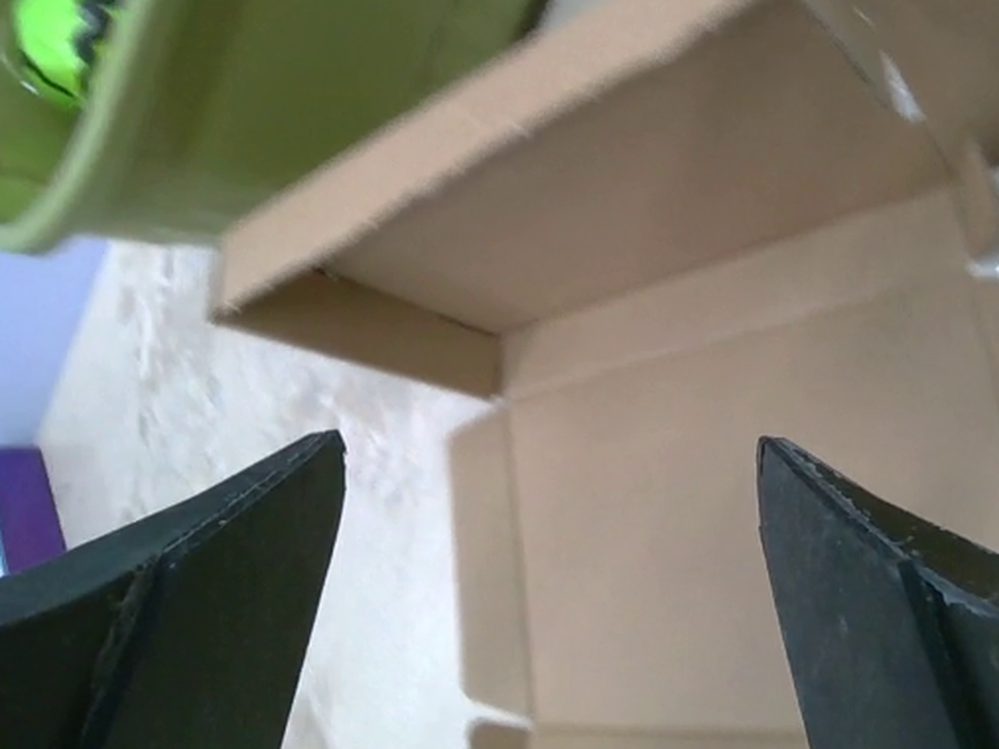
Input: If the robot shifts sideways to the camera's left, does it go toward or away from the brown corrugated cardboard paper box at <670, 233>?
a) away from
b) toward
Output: a
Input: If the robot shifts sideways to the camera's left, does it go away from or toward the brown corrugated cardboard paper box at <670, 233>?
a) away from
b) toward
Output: a
